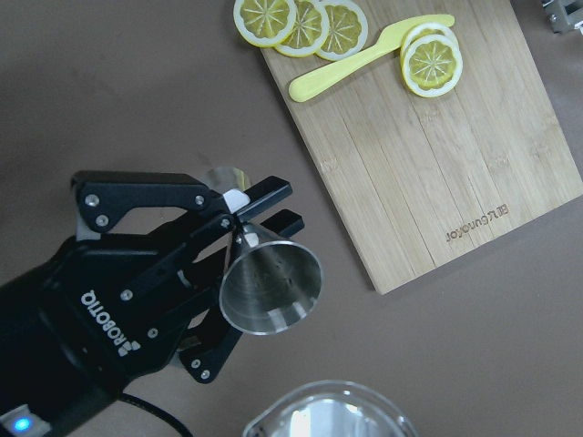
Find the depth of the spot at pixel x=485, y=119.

Around 417 mm

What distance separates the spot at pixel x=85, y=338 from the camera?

Around 191 mm

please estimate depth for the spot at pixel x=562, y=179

Around 428 mm

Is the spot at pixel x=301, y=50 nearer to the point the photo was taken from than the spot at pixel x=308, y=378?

Yep

